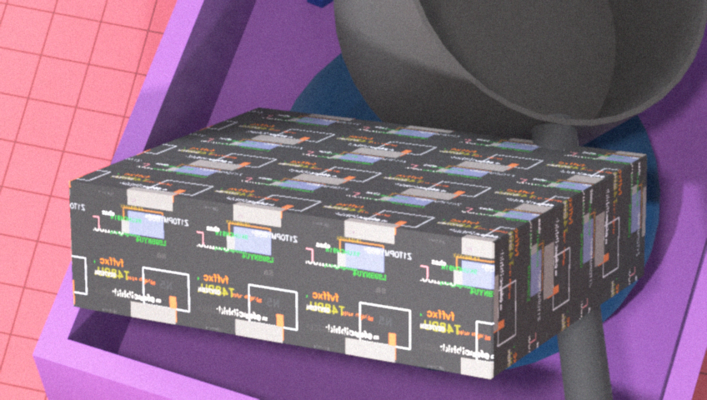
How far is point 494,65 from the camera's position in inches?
50.37

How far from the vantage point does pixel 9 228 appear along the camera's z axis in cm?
130.0

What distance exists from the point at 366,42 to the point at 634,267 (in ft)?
0.59

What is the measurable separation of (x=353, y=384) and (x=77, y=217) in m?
0.21

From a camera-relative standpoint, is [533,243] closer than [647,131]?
Yes

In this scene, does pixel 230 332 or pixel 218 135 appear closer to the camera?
pixel 230 332

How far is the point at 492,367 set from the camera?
40.71 inches

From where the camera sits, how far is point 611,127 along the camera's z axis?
3.972 feet

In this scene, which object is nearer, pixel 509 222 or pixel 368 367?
pixel 509 222

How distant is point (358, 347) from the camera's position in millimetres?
1064

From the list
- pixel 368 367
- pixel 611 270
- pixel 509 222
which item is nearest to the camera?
pixel 509 222

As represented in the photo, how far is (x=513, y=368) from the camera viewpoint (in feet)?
4.15

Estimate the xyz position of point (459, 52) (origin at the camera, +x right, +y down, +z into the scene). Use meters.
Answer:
(0.056, -0.077, 1.273)

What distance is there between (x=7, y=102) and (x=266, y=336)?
0.31 meters

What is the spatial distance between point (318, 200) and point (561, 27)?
0.877ft

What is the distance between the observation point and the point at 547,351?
1.25 metres

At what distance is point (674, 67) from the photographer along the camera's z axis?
1.23 m

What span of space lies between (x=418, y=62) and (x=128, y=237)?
17.5 centimetres

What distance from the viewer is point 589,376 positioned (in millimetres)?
1119

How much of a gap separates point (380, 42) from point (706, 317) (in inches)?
8.35

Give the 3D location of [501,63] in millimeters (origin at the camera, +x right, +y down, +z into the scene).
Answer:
(78, -72, 1281)

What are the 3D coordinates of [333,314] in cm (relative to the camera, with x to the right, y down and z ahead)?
(-0.9, 5.0, 106.6)

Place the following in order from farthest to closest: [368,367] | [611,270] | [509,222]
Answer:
[368,367], [611,270], [509,222]
